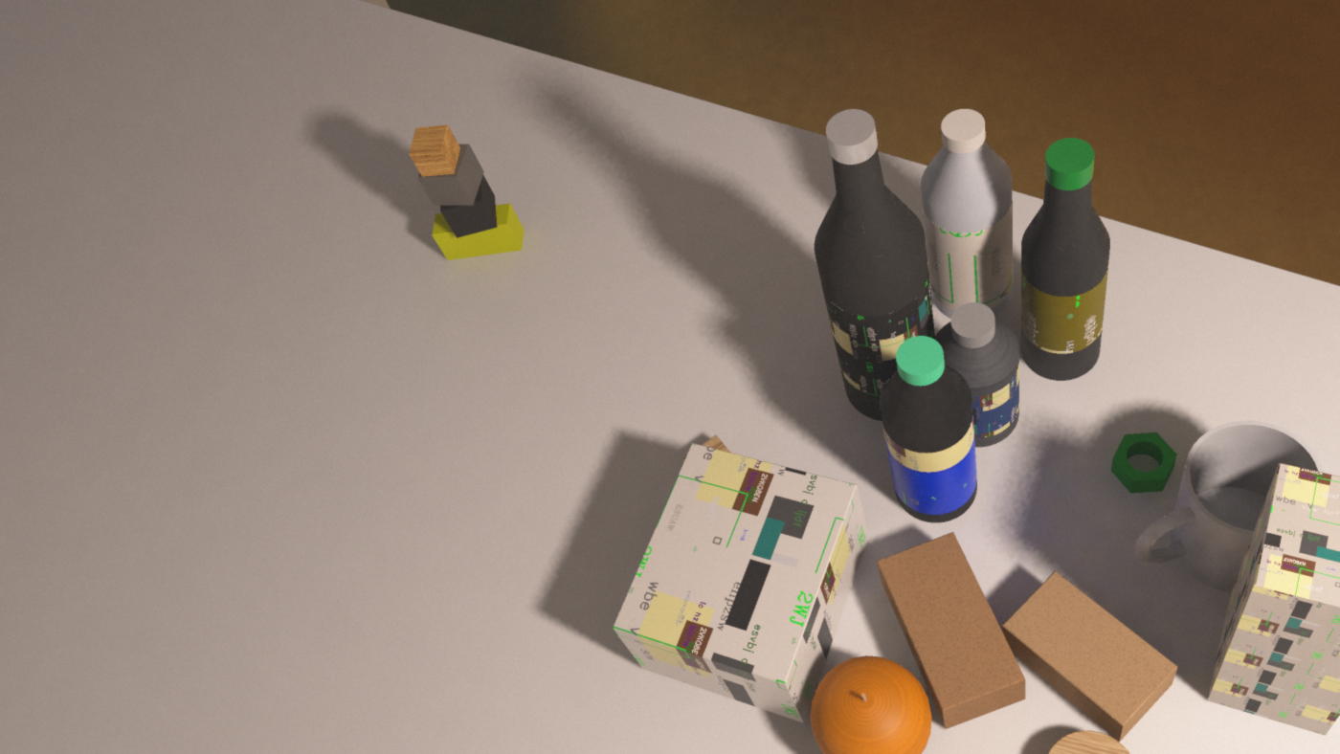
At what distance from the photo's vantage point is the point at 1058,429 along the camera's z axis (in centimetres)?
95.9

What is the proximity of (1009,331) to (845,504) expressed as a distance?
0.18 metres

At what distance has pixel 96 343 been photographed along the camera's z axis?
124.8 centimetres

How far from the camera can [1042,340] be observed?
0.94 metres

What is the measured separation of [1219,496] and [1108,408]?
0.10 meters

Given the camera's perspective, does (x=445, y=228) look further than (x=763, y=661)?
Yes

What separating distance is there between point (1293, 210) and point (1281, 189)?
44 millimetres

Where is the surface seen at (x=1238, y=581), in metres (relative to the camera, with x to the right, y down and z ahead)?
(0.368, 0.132, 0.809)

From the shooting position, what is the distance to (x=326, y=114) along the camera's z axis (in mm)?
1350

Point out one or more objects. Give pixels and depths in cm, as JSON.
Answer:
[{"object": "block", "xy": [456, 183], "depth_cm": 109.1}, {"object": "bottle", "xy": [985, 368], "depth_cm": 88.5}]

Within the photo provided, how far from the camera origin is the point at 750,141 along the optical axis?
118.7 cm

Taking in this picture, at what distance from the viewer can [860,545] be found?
929 millimetres

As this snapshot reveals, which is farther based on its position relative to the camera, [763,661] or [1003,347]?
[1003,347]

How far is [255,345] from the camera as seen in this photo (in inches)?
47.13

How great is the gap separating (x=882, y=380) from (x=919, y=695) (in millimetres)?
240

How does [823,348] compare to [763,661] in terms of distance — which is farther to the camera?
[823,348]

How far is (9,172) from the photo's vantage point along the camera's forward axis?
142.5 cm

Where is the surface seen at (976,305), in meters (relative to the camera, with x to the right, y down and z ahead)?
(0.216, -0.050, 0.880)
